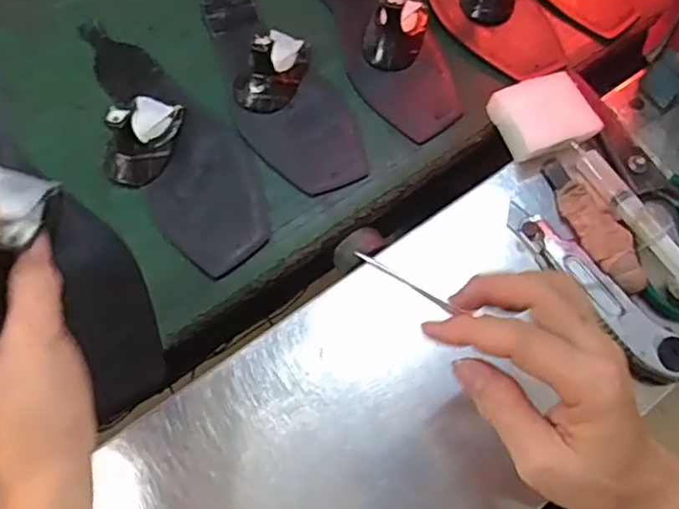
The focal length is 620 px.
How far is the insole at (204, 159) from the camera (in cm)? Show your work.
Opposite edges: (124, 42), (218, 279)
Real size ≈ 20.5 cm
Size in the image = √((218 − 124)² + (279 − 42)²) = 255 px
Depth = focal length × real size / size in the image = 620 × 20.5 / 255 = 49.8 cm
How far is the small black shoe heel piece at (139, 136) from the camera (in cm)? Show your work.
Opposite edges: (138, 95), (138, 188)
Real size ≈ 7.0 cm
Size in the image = 188 − 95 = 93 px
Depth = focal length × real size / size in the image = 620 × 7.0 / 93 = 46.7 cm
